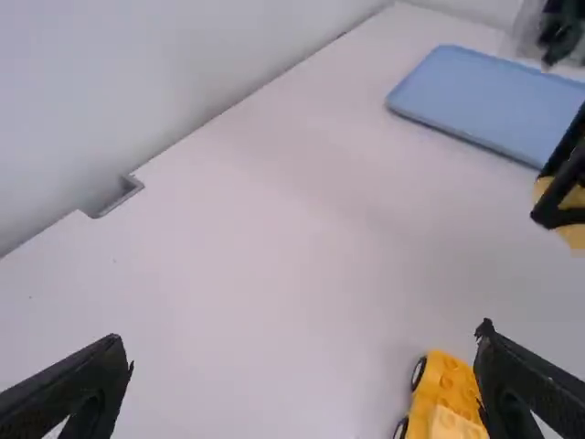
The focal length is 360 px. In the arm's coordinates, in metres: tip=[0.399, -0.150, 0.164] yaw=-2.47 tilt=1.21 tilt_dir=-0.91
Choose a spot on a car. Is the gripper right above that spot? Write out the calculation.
Car: at (443, 412)
Spot straight below the gripper: below the image
Error right in the image: about 0.094 m
Error up in the image: about 0.029 m
Image right, in the arm's axes = (cos(yaw), sin(yaw)) = (cos(-2.47), sin(-2.47)) = (-0.783, -0.622)
Image up, in the arm's axes = (-sin(yaw), cos(yaw)) = (0.622, -0.783)
Move = error right * image right + error up * image up = 0.094 * (-0.783, -0.622) + 0.029 * (0.622, -0.783) = (-0.056, -0.081) m
Goal = tip + move = (0.399, -0.150) + (-0.056, -0.081) = (0.343, -0.231) m
Length of the move = sqrt((-0.056)^2 + (-0.081)^2) = 0.098 m
Lined up (within 0.02 m)? 0.098 >= 0.02, so no
